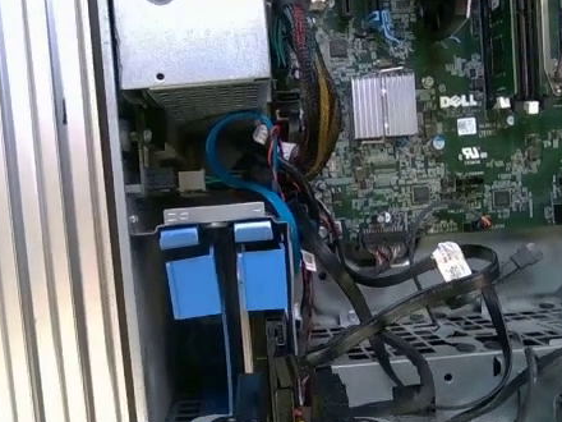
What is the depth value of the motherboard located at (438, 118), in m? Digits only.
0.365
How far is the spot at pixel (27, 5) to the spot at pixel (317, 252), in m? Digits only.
0.289
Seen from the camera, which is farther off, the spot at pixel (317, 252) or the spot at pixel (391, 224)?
spot at pixel (391, 224)
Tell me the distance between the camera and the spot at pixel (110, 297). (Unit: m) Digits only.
0.372
